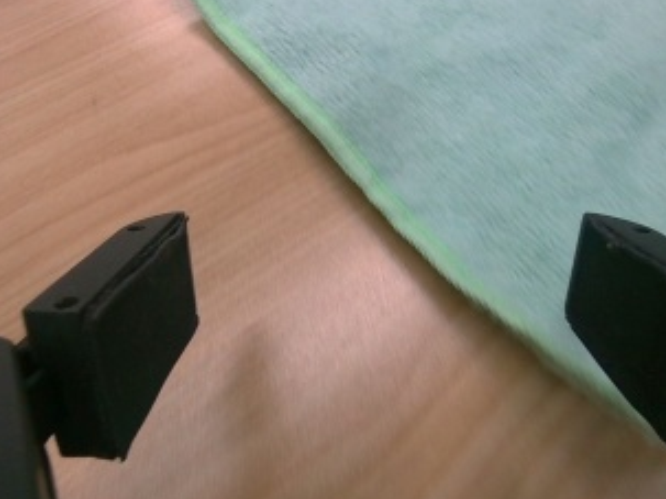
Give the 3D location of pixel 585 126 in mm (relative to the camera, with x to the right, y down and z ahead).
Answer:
(82, -40, 151)

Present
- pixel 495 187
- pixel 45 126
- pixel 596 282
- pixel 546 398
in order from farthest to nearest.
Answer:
1. pixel 45 126
2. pixel 495 187
3. pixel 546 398
4. pixel 596 282

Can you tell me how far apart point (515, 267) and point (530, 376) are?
0.030 metres

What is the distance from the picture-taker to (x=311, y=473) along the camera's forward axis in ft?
0.375

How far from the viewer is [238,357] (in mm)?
127

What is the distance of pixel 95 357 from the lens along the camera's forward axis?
0.217 feet

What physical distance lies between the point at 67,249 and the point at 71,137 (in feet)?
0.138

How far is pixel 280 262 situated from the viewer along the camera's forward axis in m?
0.138

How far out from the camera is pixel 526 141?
0.491 feet

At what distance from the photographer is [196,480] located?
11.5cm

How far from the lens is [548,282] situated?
0.130m

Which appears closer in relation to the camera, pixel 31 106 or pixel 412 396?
pixel 412 396

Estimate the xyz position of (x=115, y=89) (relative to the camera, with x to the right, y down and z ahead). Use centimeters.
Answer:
(-7.6, -5.6, 16.9)

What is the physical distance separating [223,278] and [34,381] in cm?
7.3

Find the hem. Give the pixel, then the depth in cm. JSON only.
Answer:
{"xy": [370, 181], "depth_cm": 14.7}

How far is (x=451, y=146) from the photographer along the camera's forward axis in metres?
0.151

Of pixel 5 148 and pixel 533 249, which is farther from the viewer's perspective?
pixel 5 148

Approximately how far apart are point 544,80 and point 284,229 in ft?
0.336
